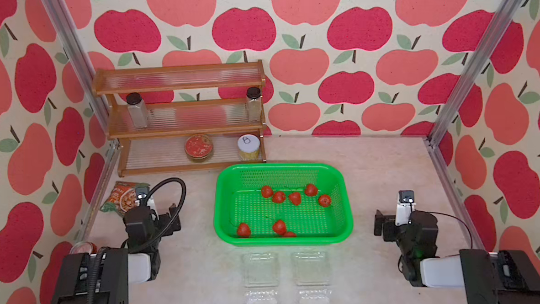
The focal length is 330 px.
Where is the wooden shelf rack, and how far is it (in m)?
(163, 119), 1.168 m
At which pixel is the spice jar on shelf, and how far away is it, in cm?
(254, 99), 100.2 cm
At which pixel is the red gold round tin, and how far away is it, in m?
(198, 147), 1.138 m
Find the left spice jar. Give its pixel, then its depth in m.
(135, 102), 0.984 m
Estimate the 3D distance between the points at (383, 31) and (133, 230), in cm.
87.0
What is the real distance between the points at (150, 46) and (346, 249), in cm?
82.8
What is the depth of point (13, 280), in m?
0.765
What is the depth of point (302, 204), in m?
1.043
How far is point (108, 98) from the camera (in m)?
1.042
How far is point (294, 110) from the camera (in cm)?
118.8
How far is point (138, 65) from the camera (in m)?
1.045
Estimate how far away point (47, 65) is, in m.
0.892
